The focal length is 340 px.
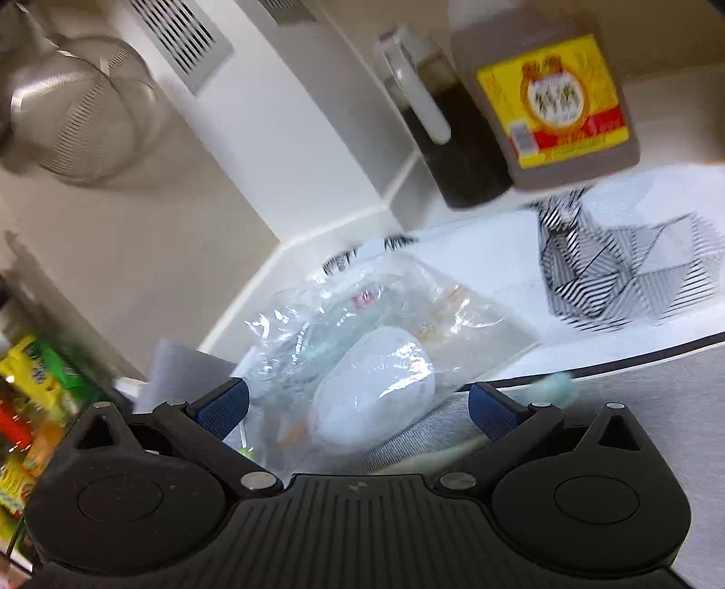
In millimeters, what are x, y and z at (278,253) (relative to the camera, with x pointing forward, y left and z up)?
(387, 98, 60)

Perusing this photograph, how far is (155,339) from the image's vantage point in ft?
0.88

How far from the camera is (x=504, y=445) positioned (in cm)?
6.9

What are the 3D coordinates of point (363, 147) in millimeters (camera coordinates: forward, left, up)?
(302, -1, 151)

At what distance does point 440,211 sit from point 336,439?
28.3 cm

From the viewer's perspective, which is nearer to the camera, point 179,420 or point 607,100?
point 179,420

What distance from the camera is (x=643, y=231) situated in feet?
0.47

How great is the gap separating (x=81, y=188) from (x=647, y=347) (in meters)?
0.42

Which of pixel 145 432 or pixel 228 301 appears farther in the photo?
pixel 228 301

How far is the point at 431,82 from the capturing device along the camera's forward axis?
250 mm

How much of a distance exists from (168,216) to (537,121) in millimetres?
350

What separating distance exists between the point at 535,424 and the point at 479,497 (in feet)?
0.11

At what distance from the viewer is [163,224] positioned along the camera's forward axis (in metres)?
0.28

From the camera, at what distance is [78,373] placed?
38.2 cm

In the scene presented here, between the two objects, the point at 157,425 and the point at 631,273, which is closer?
the point at 157,425

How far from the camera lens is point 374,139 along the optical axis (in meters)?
0.32

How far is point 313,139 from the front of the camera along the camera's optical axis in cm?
28.9
